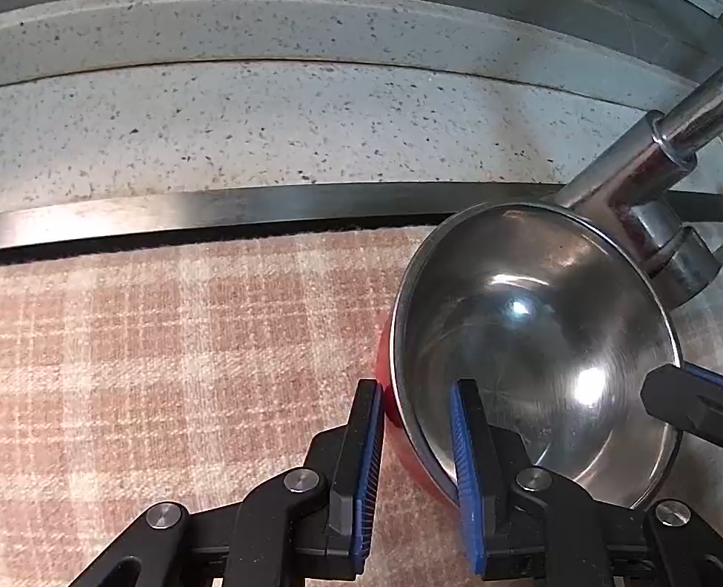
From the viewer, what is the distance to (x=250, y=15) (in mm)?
214

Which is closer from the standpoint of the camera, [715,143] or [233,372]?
[233,372]

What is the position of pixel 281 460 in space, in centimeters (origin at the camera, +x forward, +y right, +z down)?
(14.9, -2.9, 5.7)

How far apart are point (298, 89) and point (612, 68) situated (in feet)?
0.829

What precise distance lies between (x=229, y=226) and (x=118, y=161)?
75 mm

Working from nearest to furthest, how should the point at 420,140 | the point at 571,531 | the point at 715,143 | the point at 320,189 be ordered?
the point at 571,531 < the point at 320,189 < the point at 420,140 < the point at 715,143

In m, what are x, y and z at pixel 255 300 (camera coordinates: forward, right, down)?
(0.168, -0.040, 0.003)

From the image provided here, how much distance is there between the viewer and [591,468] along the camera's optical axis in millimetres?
142

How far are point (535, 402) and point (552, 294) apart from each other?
4.2 cm

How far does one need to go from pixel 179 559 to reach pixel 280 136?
8.42 inches

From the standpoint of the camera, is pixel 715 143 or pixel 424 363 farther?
pixel 715 143

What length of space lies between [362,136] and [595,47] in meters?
0.204

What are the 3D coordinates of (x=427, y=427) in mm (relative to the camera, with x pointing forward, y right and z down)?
(142, 20, 43)

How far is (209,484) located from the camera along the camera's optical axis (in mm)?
140

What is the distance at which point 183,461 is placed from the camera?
0.140 metres

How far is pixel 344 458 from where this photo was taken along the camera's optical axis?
8.9 centimetres

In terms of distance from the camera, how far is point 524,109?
0.961 feet

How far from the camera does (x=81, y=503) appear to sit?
0.408 ft

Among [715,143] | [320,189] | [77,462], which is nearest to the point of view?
[77,462]

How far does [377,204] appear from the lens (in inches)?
8.98

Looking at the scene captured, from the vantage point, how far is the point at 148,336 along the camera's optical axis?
0.501 feet

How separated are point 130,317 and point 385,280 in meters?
0.101
